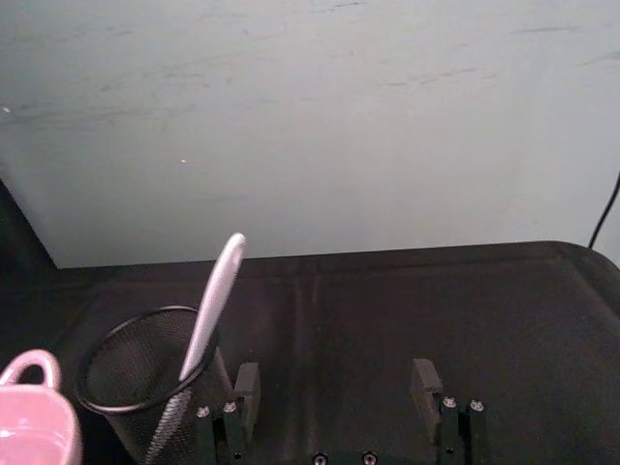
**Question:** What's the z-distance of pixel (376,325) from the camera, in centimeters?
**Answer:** It's about 38.1 centimeters away.

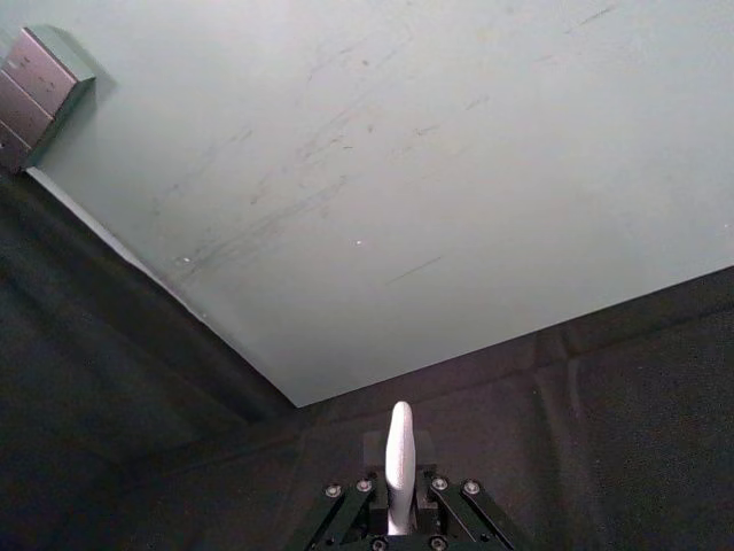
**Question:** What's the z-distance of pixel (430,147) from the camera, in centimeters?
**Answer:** It's about 62.8 centimeters away.

